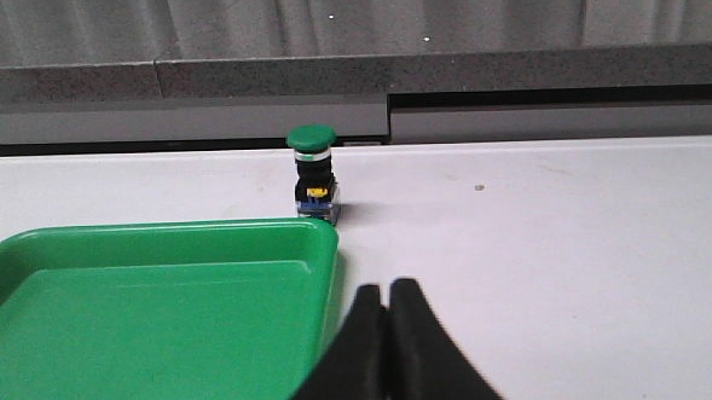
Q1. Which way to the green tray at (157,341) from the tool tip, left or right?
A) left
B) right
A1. A

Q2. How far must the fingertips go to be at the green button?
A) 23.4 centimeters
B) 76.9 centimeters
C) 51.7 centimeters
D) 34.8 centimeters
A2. D

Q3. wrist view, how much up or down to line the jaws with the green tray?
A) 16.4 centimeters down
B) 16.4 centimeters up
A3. A

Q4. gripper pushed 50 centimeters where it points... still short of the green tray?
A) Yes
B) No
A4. B

